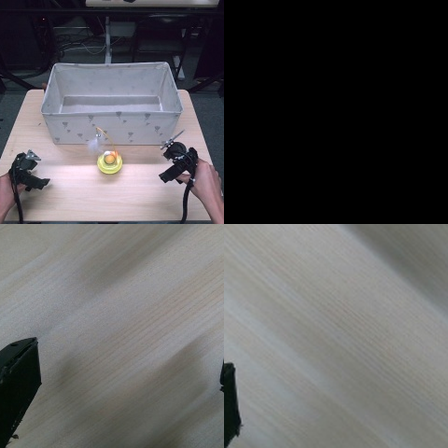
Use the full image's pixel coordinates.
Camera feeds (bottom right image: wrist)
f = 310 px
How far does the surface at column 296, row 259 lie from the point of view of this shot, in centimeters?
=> 19.5 centimeters.
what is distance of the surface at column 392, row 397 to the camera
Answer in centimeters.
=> 19.4 centimeters.
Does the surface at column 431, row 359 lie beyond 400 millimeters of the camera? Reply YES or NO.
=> NO.
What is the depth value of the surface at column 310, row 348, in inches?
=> 7.6 inches.
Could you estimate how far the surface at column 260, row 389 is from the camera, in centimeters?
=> 19.3 centimeters.
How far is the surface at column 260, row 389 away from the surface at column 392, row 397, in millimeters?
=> 83 millimeters.
